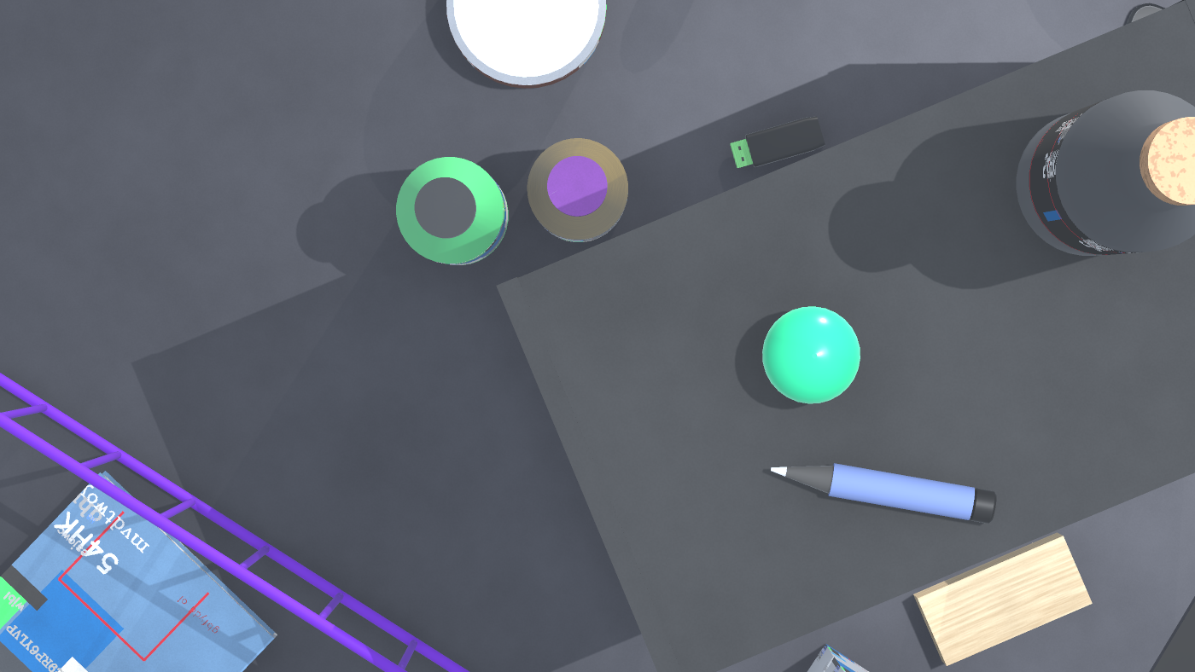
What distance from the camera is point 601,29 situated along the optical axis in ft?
5.632

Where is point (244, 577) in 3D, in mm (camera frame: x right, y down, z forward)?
(-175, 120, 1605)

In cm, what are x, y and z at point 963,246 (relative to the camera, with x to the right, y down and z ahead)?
(15.1, -3.7, 133.7)

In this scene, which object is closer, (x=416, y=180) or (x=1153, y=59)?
(x=1153, y=59)

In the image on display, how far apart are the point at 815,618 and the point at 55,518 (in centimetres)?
56.3

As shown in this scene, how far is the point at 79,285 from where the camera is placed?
1.750 metres

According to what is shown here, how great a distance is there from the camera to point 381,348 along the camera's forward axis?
5.742 feet

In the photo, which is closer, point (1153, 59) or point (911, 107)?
point (1153, 59)

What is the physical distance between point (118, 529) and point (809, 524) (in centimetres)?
52.4

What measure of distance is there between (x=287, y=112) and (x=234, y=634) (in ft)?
0.928

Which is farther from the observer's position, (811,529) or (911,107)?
(911,107)

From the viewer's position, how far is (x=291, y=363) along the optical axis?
1.750 m

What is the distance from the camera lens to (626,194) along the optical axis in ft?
5.411

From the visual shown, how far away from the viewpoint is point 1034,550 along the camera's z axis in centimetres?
172.8

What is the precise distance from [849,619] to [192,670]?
0.356 meters

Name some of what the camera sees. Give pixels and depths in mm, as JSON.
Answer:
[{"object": "bottle", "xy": [451, 211], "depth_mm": 1589}]

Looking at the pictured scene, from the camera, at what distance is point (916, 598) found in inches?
68.46

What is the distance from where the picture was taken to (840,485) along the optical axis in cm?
132.5
